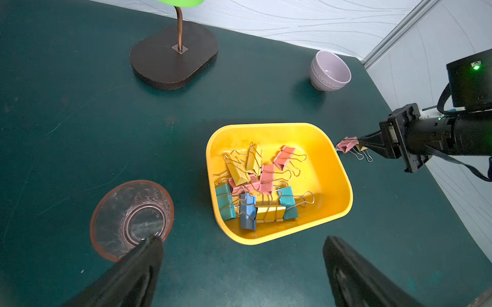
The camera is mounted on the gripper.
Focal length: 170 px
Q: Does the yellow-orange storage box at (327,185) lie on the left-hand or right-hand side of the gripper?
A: Right.
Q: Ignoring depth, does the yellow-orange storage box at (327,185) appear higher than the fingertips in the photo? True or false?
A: True.
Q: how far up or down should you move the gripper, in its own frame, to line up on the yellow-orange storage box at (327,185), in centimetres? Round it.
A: Down 12 centimetres.
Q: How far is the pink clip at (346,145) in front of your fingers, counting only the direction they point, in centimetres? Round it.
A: 31 centimetres.
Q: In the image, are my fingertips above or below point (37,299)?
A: Above.
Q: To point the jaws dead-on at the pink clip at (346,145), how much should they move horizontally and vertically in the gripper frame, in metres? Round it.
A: Right 0.25 metres and down 0.09 metres.
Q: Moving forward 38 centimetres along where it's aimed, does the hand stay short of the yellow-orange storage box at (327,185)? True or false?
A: False.
